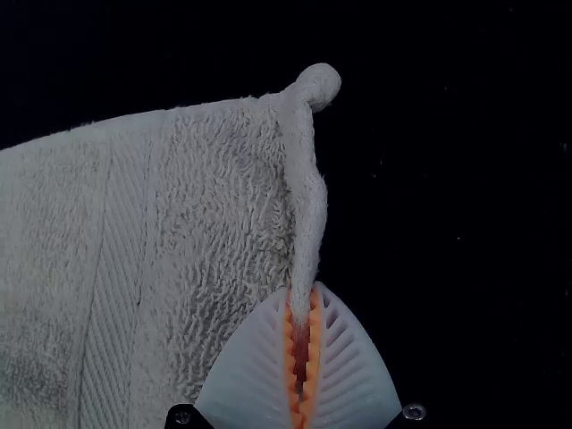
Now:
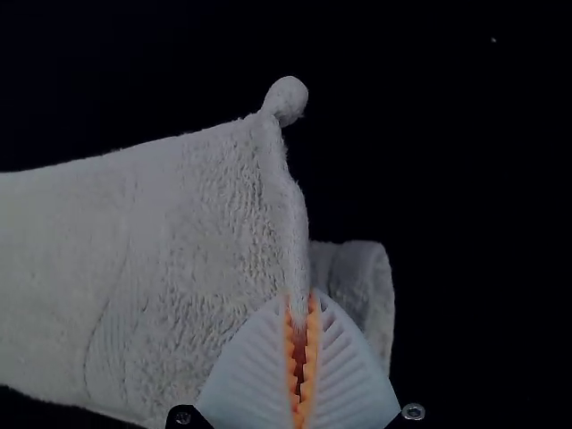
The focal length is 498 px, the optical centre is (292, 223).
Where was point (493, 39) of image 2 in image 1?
out of view
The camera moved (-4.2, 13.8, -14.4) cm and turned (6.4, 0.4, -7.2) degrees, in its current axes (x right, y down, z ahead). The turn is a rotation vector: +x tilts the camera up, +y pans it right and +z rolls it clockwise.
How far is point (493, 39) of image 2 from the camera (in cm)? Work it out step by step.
In image 1: out of view, so can't triangulate
Estimated depth ~ 23.4 cm
